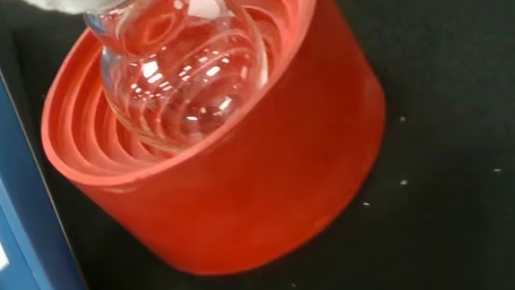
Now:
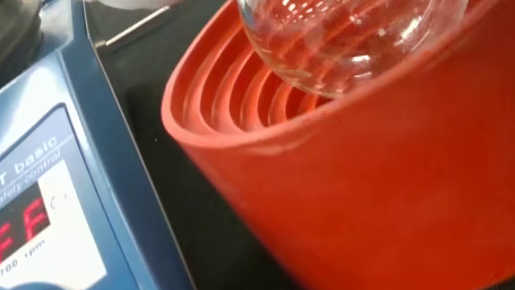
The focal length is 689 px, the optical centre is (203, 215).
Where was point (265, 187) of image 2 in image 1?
[117, 206]
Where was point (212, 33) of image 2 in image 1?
[80, 52]
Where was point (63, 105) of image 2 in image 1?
out of view
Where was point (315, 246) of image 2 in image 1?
[155, 238]
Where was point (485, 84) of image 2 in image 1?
[248, 155]
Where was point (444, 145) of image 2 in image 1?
[226, 190]
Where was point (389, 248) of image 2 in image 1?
[201, 243]
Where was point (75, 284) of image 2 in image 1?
out of view
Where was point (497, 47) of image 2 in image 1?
[254, 135]
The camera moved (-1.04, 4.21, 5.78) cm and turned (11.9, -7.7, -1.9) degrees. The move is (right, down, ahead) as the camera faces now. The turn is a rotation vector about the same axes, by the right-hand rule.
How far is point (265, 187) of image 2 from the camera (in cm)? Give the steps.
Same point in image 1: (117, 206)
Lens distortion: small
With the camera's turn undone = (117, 206) rotated by (-11.9, 7.7, 1.9) degrees = (208, 349)
Parallax in y = 349 − 187 = 162 px
Pixels from centre = 349 − 215 = 134 px
Depth = (focal length × move down − pixels from centre × move ahead) ÷ parallax = (689 × 4.21 − 134 × 5.78) ÷ 162 = (2900.69 − 774.52) ÷ 162 = 2126.17 ÷ 162 = 13.1 cm
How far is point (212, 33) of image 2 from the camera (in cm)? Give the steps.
Same point in image 1: (80, 52)
Lens distortion: small
With the camera's turn undone = (80, 52) rotated by (-11.9, 7.7, 1.9) degrees = (179, 197)
Parallax in y = 197 − 33 = 164 px
Pixels from centre = 197 − 215 = -18 px
Depth = (focal length × move down − pixels from centre × move ahead) ÷ parallax = (689 × 4.21 − (-18) × 5.78) ÷ 164 = (2900.69 − (-104.04)) ÷ 164 = 3004.73 ÷ 164 = 18.3 cm
